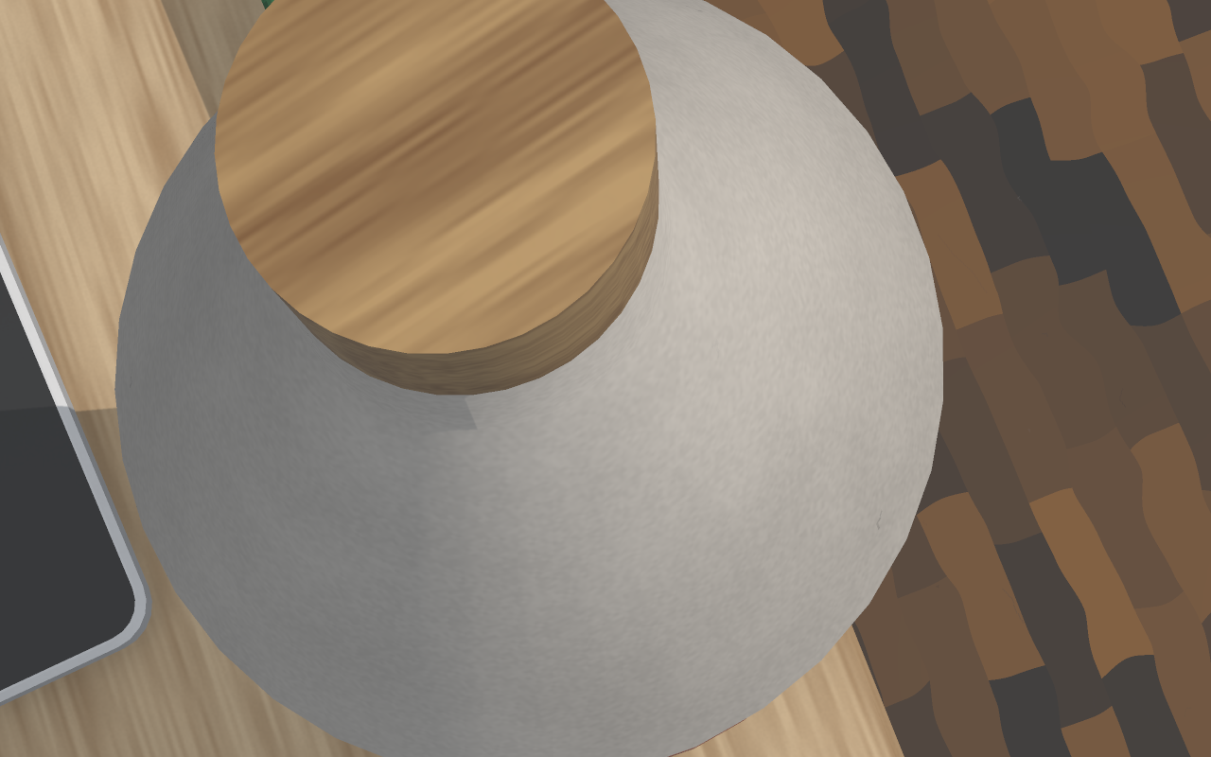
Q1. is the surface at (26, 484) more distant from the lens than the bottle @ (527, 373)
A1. yes

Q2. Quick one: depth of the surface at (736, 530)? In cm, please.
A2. ~18.3 cm

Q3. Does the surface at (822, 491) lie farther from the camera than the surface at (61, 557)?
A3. no

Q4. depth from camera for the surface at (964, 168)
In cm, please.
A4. ~119.8 cm

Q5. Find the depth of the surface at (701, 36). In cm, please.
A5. ~20.1 cm

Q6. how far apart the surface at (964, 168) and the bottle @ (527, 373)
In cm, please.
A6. ~108.1 cm

